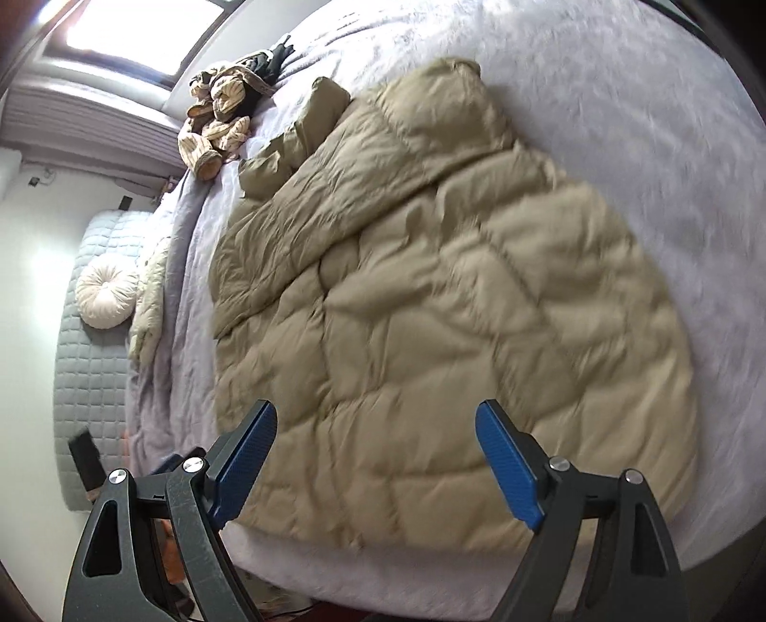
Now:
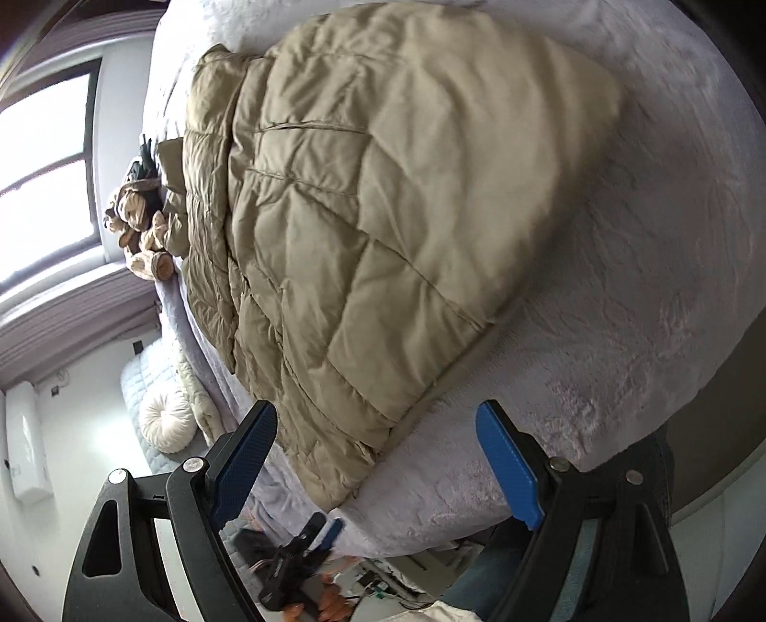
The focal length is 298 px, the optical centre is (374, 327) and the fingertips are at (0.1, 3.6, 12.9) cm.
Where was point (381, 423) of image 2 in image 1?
[392, 537]
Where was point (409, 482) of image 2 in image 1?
[362, 568]
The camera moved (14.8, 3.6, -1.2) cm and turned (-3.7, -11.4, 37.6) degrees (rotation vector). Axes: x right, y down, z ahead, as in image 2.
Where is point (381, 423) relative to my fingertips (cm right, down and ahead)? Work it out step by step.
Match in image 1: (392, 537)
Lens distortion: too large to triangulate
Estimated depth ≈ 18.3 cm
Right of the camera ≈ 0.4 cm
Down from the camera ≈ 6.2 cm
From the fingertips = (right, down, depth) - fingertips = (0.4, 6.2, 18.3) - (0.1, 3.6, 12.9) = (0.3, 2.6, 5.4) cm
Would the fingertips close on that exact spot? no
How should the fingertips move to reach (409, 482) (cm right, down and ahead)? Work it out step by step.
Match in image 1: (362, 568)
Lens distortion: too large to triangulate
Estimated depth ≈ 24.0 cm
Right of the camera ≈ 3.1 cm
Down from the camera ≈ 13.9 cm
From the fingertips = (right, down, depth) - fingertips = (3.1, 13.9, 24.0) - (0.1, 3.6, 12.9) = (3.0, 10.3, 11.1) cm
Would the fingertips close on that exact spot? no
